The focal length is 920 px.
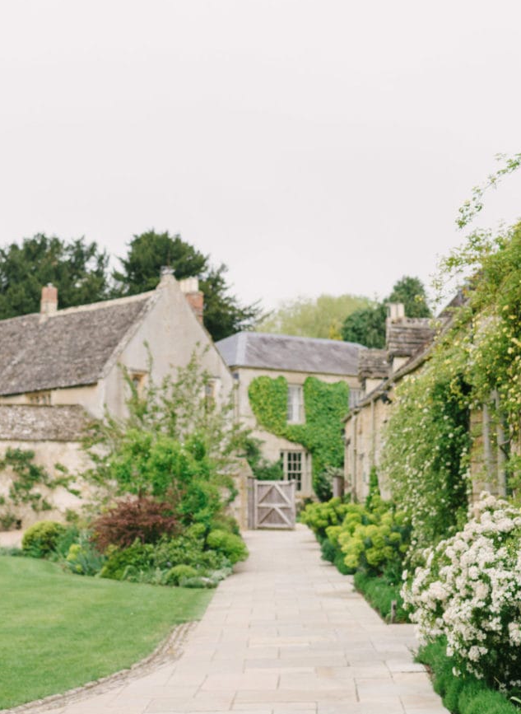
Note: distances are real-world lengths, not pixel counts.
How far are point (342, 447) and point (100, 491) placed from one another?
16764 millimetres

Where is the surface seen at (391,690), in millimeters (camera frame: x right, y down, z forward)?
(1100, 2802, 7694)

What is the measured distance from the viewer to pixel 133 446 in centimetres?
1852

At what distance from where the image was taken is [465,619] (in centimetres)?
661

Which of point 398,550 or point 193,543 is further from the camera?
point 193,543

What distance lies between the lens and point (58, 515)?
24.9 metres

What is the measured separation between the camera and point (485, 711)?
20.0ft

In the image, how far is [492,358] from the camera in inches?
355

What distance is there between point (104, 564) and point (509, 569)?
473 inches

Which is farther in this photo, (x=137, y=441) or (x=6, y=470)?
(x=6, y=470)

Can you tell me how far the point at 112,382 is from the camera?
2923cm

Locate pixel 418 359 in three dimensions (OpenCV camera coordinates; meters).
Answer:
(2.51, 0.04, 14.60)

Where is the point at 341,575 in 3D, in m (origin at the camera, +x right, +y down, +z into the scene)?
(1.56, 4.18, 17.55)

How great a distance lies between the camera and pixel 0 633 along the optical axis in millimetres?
10651

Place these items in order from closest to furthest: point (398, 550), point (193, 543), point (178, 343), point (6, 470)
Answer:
point (398, 550)
point (193, 543)
point (6, 470)
point (178, 343)

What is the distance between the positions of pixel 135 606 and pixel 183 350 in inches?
780

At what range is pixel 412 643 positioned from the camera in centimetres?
990

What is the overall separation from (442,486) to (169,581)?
645 centimetres

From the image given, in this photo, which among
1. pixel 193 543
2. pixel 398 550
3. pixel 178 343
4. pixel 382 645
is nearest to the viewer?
pixel 382 645

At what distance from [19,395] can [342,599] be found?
20599 mm

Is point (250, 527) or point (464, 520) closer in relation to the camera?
point (464, 520)

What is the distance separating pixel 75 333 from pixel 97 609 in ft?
71.9

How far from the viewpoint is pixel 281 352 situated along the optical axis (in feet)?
132
